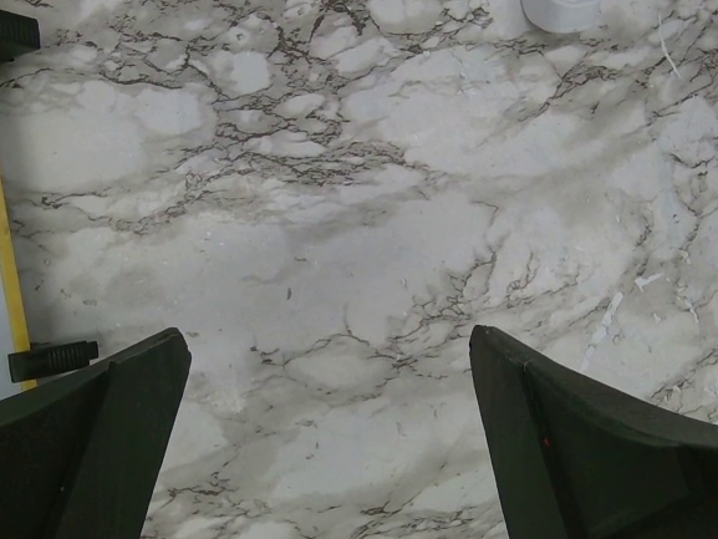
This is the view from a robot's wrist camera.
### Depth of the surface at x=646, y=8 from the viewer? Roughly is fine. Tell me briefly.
I'd say 286 mm.

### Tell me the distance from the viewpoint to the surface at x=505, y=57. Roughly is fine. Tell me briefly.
Depth: 274 mm.

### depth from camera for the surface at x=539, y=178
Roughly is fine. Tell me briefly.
About 285 mm from the camera.

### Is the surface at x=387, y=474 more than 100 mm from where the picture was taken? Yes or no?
Yes.

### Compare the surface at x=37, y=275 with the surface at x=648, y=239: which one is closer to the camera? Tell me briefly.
The surface at x=37, y=275 is nearer the lens.

